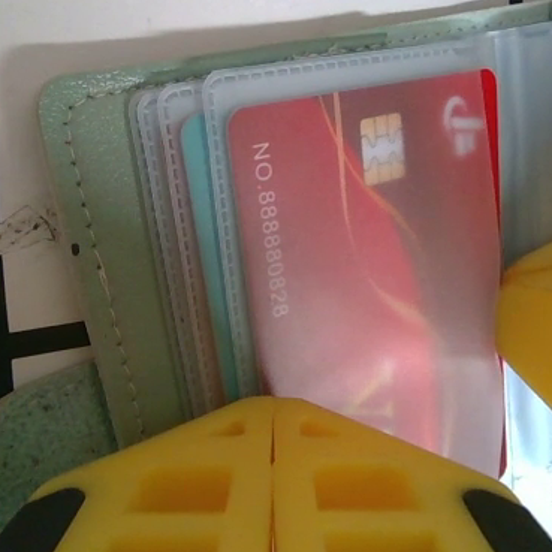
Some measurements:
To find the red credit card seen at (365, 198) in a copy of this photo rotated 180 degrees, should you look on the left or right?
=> left
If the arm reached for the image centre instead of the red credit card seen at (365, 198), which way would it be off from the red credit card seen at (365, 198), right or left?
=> left
